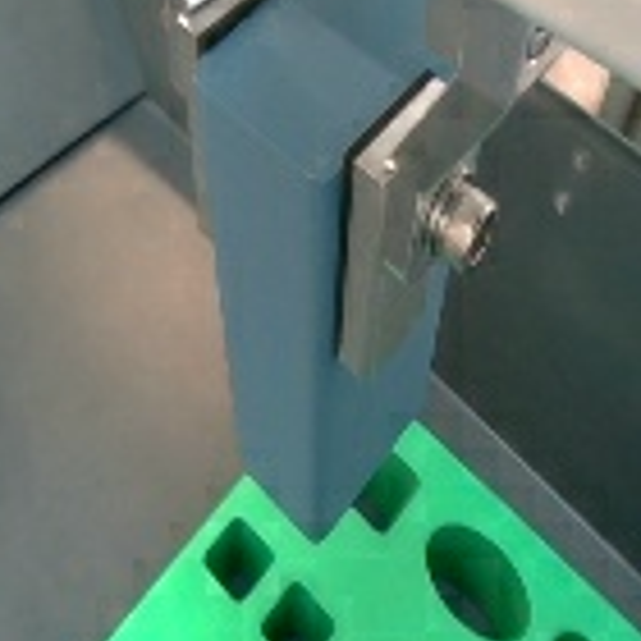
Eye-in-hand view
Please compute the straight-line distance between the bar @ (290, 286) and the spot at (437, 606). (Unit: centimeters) Estimated: 25 centimeters.
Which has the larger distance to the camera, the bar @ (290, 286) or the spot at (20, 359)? Farther: the spot at (20, 359)
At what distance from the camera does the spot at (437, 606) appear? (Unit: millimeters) Estimated at 341 millimeters.
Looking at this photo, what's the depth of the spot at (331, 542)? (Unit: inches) Close to 14 inches.
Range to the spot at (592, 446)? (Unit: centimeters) Around 41 centimeters.
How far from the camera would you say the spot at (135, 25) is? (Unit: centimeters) Its depth is about 56 centimeters.
